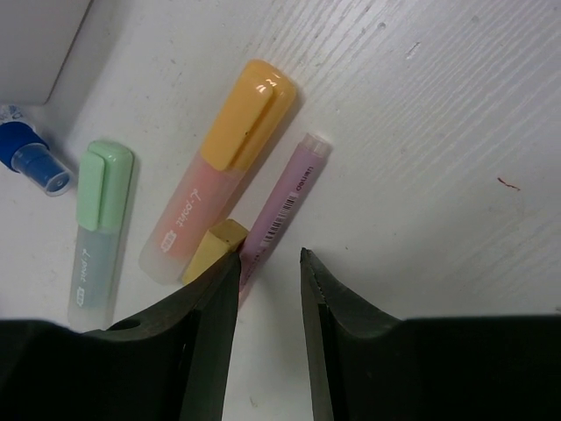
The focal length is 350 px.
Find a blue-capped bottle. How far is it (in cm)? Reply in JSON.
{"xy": [24, 153], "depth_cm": 17.3}
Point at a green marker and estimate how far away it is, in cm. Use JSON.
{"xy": [106, 166], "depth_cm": 16.5}
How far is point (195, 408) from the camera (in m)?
0.074
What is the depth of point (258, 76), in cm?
13.0
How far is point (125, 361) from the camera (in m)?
0.046
